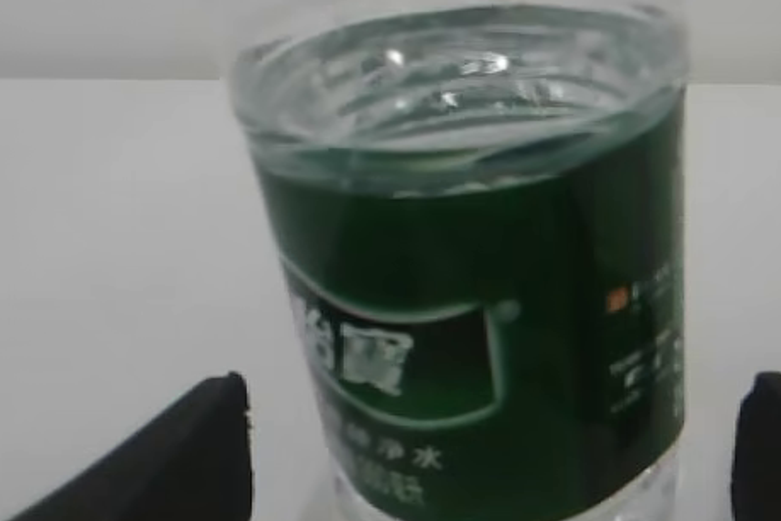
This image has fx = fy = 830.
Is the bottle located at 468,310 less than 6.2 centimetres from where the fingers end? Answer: yep
